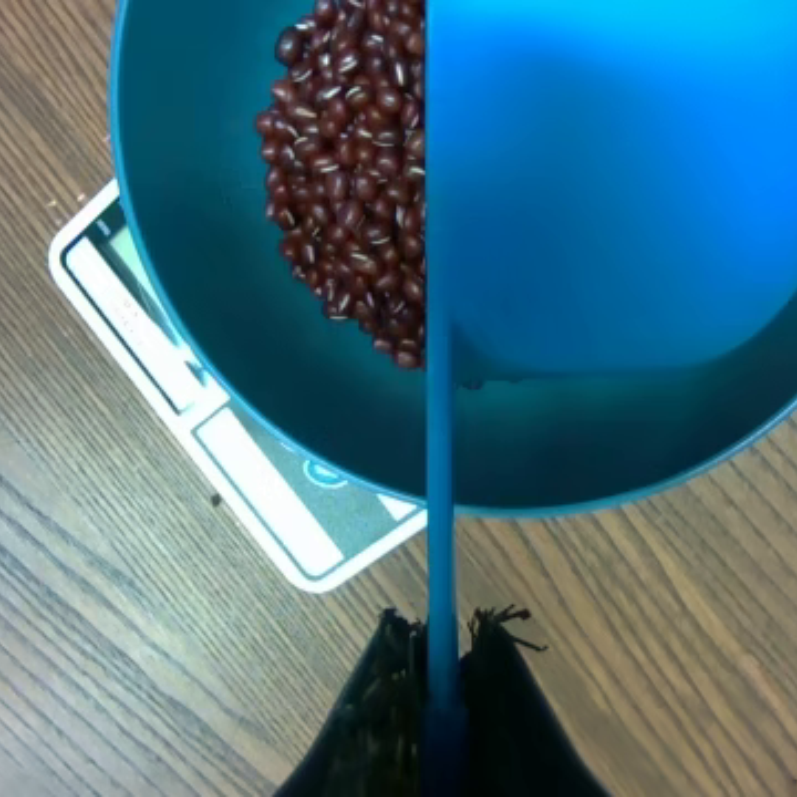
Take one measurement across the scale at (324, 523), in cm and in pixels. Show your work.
Actual size ~ 15.3 cm
Opposite edges: (60, 231), (371, 562)
Apparent size = sqrt((371 - 60)**2 + (562 - 231)**2) = 454 px
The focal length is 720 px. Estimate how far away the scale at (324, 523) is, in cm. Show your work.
Distance from the camera = focal length * actual size / apparent size = 720 * 15.3 / 454 = 24.3 cm
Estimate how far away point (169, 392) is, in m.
0.243
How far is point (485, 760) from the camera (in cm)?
6.2
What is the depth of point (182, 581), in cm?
26.7
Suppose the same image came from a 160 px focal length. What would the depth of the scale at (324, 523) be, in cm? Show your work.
Distance from the camera = focal length * actual size / apparent size = 160 * 15.3 / 454 = 5.4 cm
